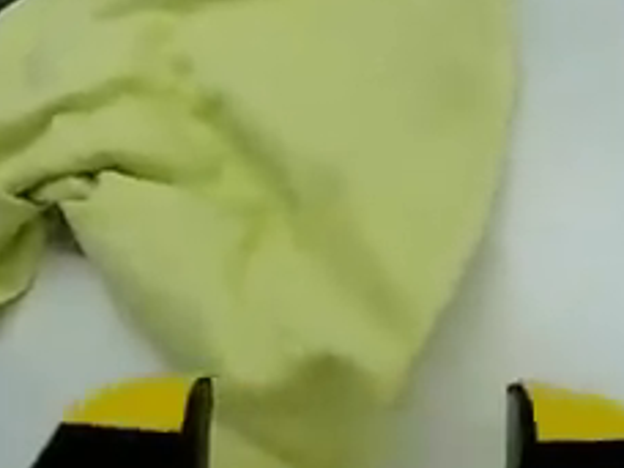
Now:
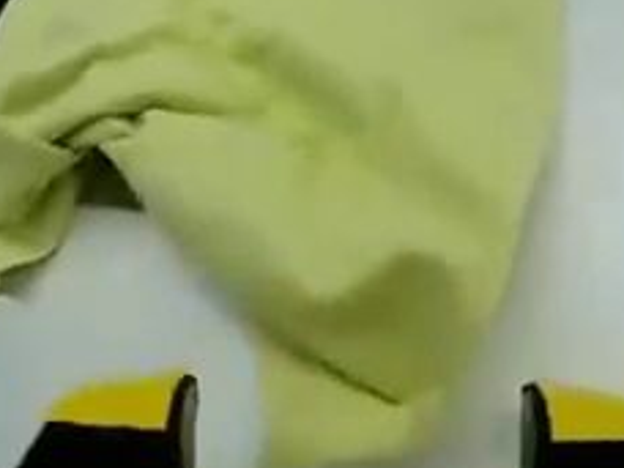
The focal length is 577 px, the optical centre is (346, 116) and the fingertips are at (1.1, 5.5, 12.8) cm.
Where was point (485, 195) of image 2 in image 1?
[411, 290]
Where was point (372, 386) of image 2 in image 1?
[294, 463]
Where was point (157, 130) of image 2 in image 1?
[111, 193]
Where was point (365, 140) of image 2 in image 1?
[303, 220]
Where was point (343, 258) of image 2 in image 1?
[269, 346]
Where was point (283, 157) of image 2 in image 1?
[226, 234]
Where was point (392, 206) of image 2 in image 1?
[321, 295]
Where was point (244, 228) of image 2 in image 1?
[186, 303]
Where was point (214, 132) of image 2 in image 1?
[165, 200]
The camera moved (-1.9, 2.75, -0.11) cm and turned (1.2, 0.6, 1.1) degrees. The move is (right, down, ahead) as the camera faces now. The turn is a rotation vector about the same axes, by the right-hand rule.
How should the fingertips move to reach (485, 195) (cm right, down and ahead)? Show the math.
Match in image 1: (411, 290)
Lens distortion: small
Corrected for the turn = (411, 290) rotated by (-1.2, -0.6, -1.1) degrees = (409, 302)
Shift in y = 302 - 195 = 107 px
Pixels from centre = 302 - 116 = 186 px
Depth = (focal length * move down - pixels from centre * move ahead) / shift = (577 * 2.75 - 186 * (-0.11)) / 107 = (1586.75 - (-20.46)) / 107 = 1607.21 / 107 = 15.0 cm
Right of the camera = (x - centre x) * depth / focal length = (485 - 346) * 15.0 / 577 = 3.6 cm
Down from the camera = (y - centre y) * depth / focal length = (195 - 116) * 15.0 / 577 = 2.1 cm
Offset = (right, down, depth) - fingertips = (3.6, 2.1, 15.0) - (1.1, 5.5, 12.8) = (2.5, -3.4, 2.2) cm
Would closing now pinch that exact spot? no
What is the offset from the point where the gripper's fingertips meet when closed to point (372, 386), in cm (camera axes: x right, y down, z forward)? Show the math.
Match in image 1: (294, 463)
Lens distortion: too large to triangulate
Estimated depth: about 13.4 cm
Right of the camera: about 0.6 cm
Down from the camera: about 6.8 cm
Offset = (right, down, depth) - fingertips = (0.6, 6.8, 13.4) - (1.1, 5.5, 12.8) = (-0.5, 1.3, 0.6) cm
Would closing now pinch that exact spot? maybe
